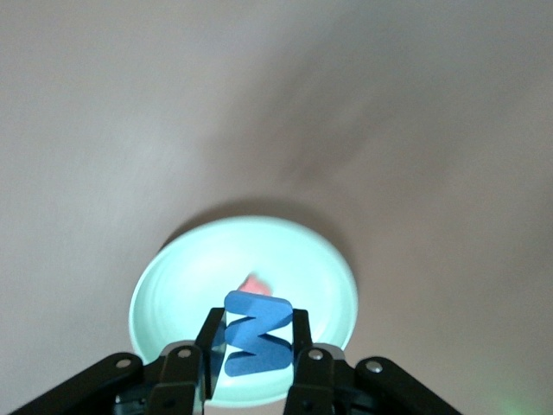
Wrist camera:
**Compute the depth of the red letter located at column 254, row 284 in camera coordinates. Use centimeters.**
30.1

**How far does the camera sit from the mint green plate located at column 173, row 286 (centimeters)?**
29.4

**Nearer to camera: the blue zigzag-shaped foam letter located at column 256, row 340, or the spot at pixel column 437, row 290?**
blue zigzag-shaped foam letter located at column 256, row 340

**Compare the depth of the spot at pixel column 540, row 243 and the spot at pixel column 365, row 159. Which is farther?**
spot at pixel column 540, row 243

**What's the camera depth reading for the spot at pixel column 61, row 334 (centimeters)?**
30.5

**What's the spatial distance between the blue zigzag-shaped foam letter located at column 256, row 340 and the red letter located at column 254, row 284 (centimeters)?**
15.9

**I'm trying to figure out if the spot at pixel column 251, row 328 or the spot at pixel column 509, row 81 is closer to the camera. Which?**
spot at pixel column 251, row 328

